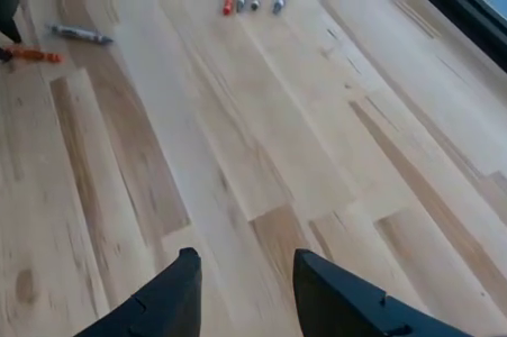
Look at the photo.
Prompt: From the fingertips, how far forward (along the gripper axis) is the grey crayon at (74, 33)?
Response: 376 mm.

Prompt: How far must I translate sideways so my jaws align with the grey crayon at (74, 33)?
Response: Left: 183 mm.

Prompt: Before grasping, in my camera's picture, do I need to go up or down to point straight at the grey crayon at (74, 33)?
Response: Up.

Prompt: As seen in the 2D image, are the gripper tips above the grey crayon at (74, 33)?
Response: No.

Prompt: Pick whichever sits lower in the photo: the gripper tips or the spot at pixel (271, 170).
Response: The gripper tips.

